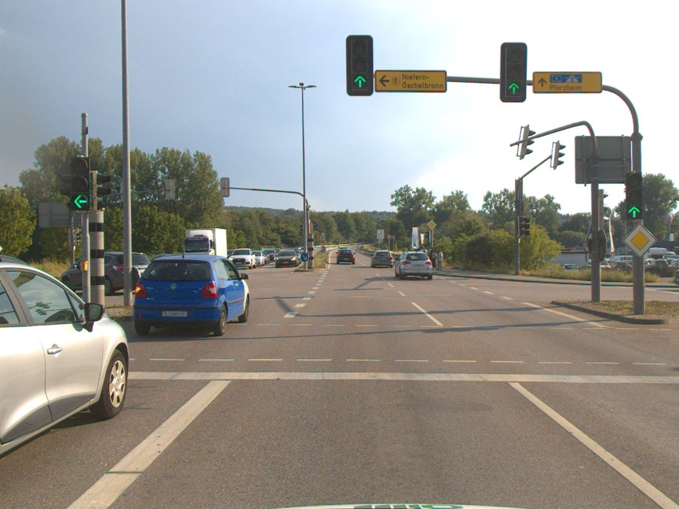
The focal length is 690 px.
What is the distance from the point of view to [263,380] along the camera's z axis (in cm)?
830

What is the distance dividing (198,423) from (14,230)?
71393 mm

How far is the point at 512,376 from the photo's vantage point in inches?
338

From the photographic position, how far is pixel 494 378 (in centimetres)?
837

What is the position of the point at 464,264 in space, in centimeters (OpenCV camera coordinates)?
(873, 64, 4738)

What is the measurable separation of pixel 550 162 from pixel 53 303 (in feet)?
102

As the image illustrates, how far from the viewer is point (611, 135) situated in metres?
20.9

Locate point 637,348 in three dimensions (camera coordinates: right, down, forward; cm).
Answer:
(499, 150, 1127)

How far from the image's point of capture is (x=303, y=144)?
47520 millimetres

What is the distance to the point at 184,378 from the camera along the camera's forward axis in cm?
852

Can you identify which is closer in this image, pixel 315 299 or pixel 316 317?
pixel 316 317

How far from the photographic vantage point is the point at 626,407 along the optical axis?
22.5 ft

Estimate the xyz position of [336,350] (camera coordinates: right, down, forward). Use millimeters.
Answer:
(-50, 1448, 10879)

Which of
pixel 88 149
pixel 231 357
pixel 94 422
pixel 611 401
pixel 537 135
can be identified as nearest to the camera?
pixel 94 422

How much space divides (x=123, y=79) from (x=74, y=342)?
13.6 meters

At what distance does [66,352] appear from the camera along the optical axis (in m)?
5.33

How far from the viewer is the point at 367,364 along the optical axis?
30.8 ft

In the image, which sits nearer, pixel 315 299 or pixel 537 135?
pixel 315 299

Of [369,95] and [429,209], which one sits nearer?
[369,95]

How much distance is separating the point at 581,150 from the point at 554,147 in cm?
1280

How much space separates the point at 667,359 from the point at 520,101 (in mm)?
8088

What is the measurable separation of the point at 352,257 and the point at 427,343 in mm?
53731

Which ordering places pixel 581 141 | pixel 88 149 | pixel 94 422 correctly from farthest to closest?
pixel 581 141
pixel 88 149
pixel 94 422
